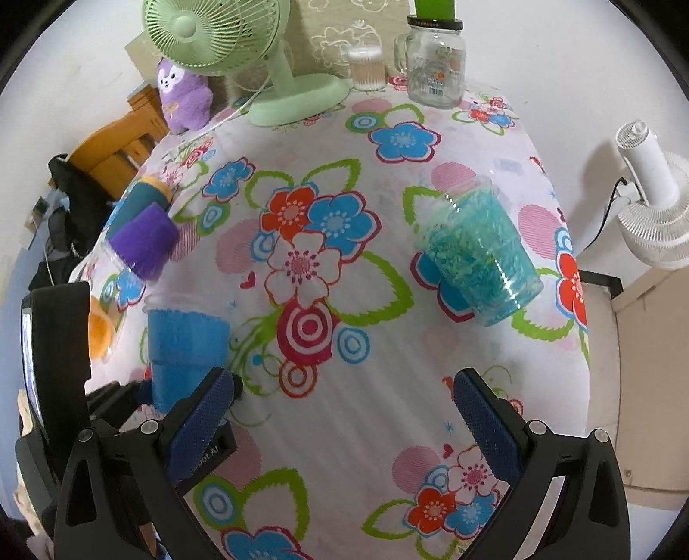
distance camera point (x=150, y=412)
a. 9.8cm
b. 19.2cm
b
distance camera point (x=120, y=346)
a. 35.6cm
b. 23.1cm
b
distance camera point (x=161, y=150)
a. 21.7cm
b. 11.4cm
c. 41.3cm
d. 6.0cm
c
distance camera point (x=243, y=273)
a. 12.4cm
b. 43.2cm
c. 23.1cm
c
distance camera point (x=418, y=148)
a. 51.8cm
b. 25.9cm
b
distance camera point (x=458, y=488)
a. 4.3cm
b. 9.1cm
c. 6.2cm
d. 13.4cm
d
